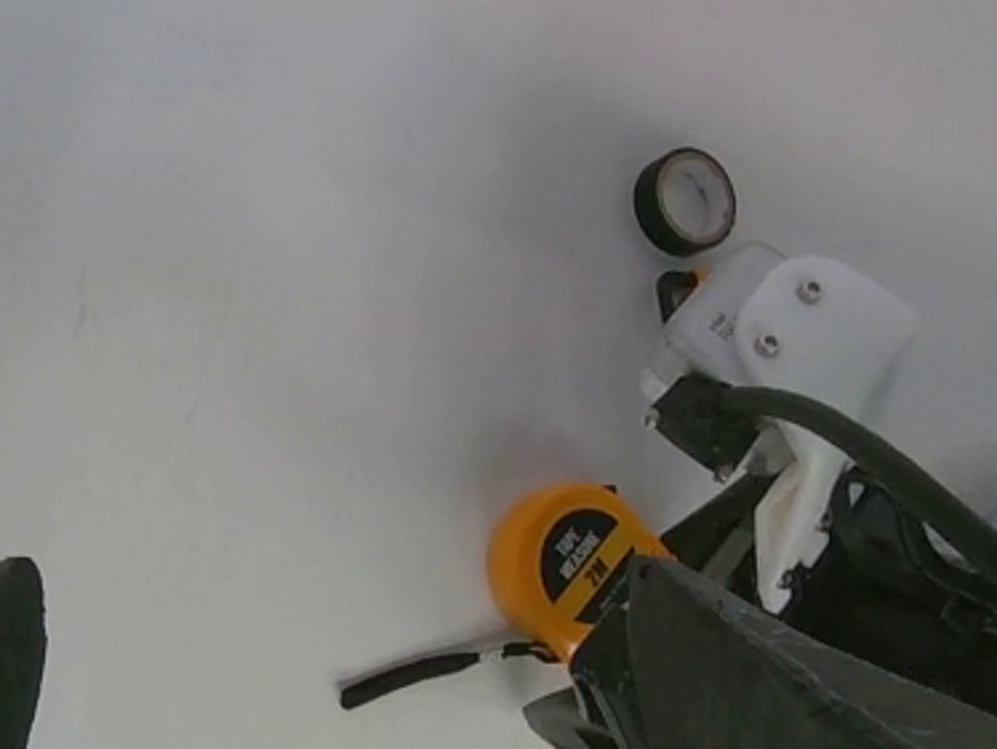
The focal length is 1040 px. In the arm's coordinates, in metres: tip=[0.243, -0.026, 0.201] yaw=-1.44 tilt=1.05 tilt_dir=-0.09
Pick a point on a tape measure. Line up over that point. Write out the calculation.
Tape measure: at (563, 545)
Going straight down, the gripper lands at: (123, 590)
Gap right in the picture ≈ 0.149 m
Gap up in the picture ≈ 0.015 m
Picture right, in the arm's axes = (cos(yaw), sin(yaw)) = (cos(-1.44), sin(-1.44)) = (0.130, -0.991)
Picture up, in the arm's axes = (-sin(yaw), cos(yaw)) = (0.991, 0.130)
Move = gap right * picture right + gap up * picture up = 0.149 * (0.130, -0.991) + 0.015 * (0.991, 0.130) = (0.034, -0.146) m
New position = tip + move = (0.243, -0.026) + (0.034, -0.146) = (0.277, -0.172) m
Distance to move = sqrt(0.034^2 + (-0.146)^2) = 0.150 m
Already lined up (within 0.02 m)? 0.150 >= 0.02, so no
